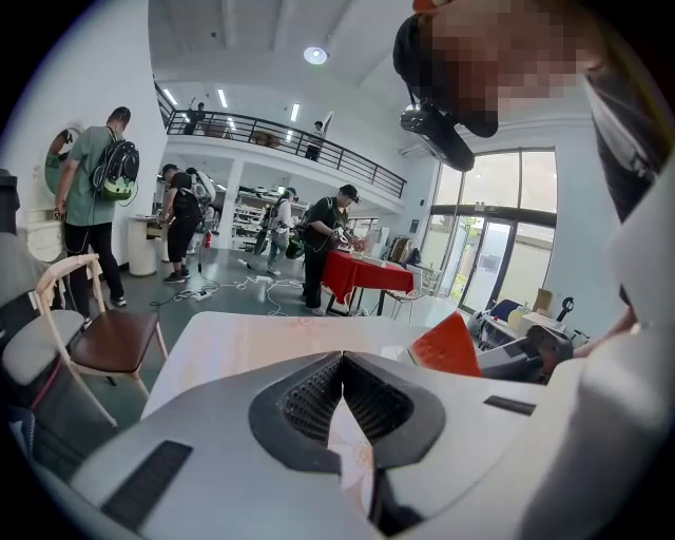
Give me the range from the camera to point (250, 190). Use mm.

3604 mm

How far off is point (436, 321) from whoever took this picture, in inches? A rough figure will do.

99 in

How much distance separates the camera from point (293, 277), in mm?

2865 mm

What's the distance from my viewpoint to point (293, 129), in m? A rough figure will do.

3.47 m

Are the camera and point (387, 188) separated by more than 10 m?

No

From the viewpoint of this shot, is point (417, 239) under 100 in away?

No

